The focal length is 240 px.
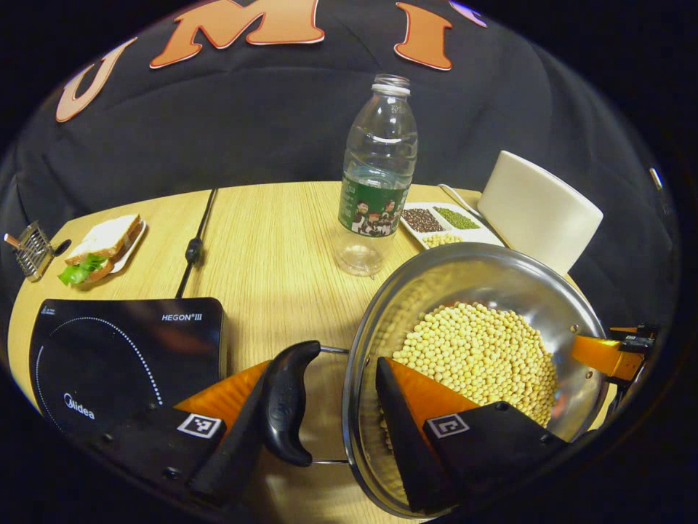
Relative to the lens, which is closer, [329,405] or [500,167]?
[329,405]

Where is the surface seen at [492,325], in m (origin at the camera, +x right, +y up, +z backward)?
(0.149, -0.072, -0.197)

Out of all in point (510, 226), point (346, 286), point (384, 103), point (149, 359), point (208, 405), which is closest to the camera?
point (208, 405)

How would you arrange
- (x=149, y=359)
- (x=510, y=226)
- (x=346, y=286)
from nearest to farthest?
(x=149, y=359), (x=346, y=286), (x=510, y=226)

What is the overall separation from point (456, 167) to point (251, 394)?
0.544 meters

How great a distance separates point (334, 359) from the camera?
0.595 ft

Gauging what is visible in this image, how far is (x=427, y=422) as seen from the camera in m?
0.070

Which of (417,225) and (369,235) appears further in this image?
(417,225)

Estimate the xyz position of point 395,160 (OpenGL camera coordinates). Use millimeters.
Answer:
(40, 92, -169)

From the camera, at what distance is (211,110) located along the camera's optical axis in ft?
0.949

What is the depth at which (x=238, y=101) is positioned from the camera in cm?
29.3

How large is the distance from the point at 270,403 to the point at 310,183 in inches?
17.10

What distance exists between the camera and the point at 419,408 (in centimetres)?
8.5

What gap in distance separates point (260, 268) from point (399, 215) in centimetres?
16.2

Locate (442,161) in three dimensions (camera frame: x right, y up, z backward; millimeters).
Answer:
(201, 235, -420)

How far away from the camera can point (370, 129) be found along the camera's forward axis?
0.156m

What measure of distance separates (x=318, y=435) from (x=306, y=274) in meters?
0.182

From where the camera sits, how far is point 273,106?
31.6 centimetres

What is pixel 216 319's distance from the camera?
14.0 centimetres

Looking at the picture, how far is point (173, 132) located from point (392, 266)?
1.612 ft

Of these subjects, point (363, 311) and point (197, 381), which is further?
point (363, 311)

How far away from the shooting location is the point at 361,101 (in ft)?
1.071

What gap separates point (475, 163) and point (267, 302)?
0.514 m
